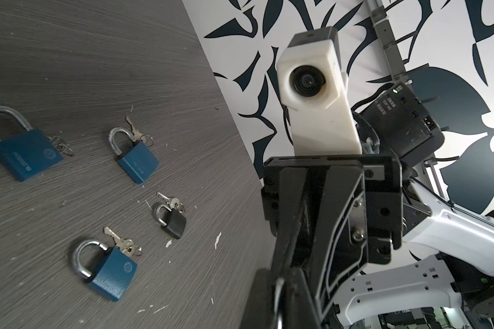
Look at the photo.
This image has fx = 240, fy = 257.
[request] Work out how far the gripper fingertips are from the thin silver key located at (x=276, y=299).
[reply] approximately 1.8cm
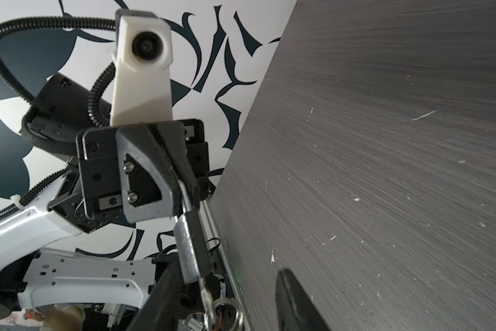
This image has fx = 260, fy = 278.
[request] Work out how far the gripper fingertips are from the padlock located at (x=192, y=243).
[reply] approximately 3.4cm
